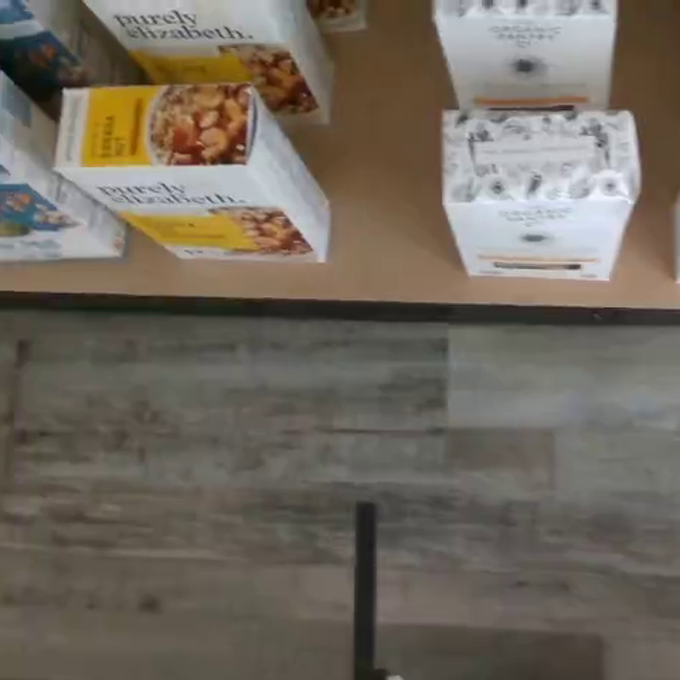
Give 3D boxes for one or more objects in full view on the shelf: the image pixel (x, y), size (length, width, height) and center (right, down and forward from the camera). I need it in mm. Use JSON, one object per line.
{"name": "white patterned box", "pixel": [553, 196], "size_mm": [122, 62, 192], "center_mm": [147, -94, 619]}
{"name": "white and yellow granola box", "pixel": [207, 172], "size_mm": [136, 65, 202], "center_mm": [-91, -112, 674]}

